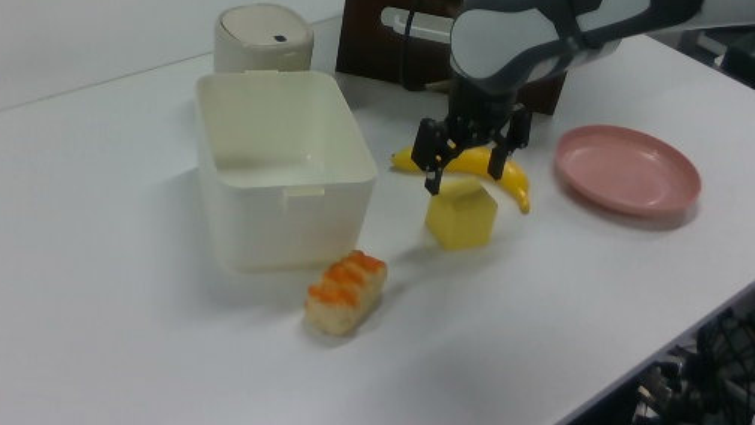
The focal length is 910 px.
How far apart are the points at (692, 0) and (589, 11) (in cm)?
8.2
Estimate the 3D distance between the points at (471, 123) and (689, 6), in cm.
37.9
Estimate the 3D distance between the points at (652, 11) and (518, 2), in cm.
12.7
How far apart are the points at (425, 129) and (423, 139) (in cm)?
1.3
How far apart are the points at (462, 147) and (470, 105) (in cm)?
6.2
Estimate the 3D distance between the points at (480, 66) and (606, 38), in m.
0.129
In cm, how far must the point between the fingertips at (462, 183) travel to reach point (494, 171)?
4.5
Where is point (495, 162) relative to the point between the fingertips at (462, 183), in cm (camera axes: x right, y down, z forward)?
4.2, -2.6, 0.5
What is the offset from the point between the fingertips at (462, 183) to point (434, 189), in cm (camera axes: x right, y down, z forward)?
-4.0, 0.5, -3.0
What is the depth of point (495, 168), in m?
1.130
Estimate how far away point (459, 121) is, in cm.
104.5
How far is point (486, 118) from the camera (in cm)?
102.5
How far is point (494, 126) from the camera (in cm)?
106.3
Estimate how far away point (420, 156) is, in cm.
107.1
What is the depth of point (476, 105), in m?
1.018
